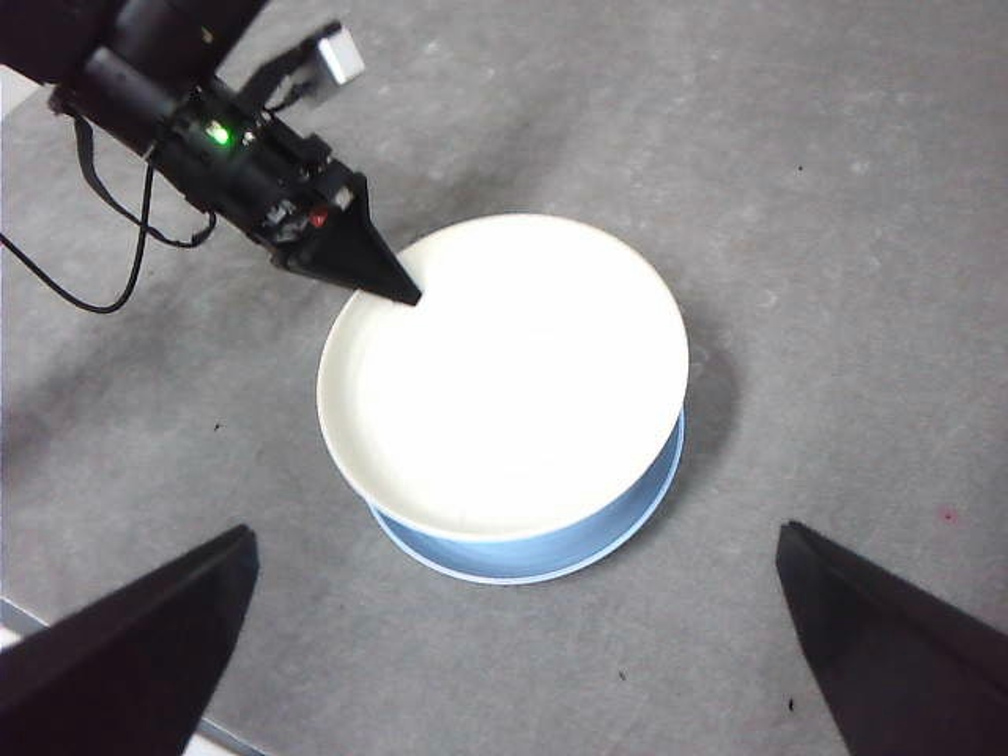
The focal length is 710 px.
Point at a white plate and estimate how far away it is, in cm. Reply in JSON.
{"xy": [504, 378], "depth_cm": 39.4}
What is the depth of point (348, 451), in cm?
36.5
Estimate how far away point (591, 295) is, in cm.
39.3
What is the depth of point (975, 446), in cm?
39.7
